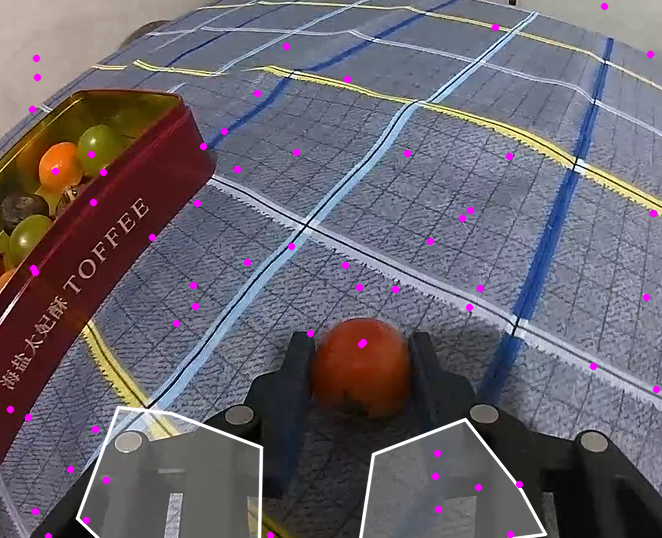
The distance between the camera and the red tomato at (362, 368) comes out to 10.1 cm.
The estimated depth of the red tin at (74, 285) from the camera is 15.0 cm.
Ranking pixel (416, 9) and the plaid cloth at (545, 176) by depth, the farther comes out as pixel (416, 9).
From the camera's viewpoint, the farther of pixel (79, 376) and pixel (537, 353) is pixel (79, 376).
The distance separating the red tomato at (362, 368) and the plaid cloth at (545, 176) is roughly 14.7 cm.
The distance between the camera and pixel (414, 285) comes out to 14.8 cm.
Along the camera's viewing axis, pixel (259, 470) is 6.5 cm out.
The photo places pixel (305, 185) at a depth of 19.3 cm.
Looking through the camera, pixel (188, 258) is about 17.5 cm away.
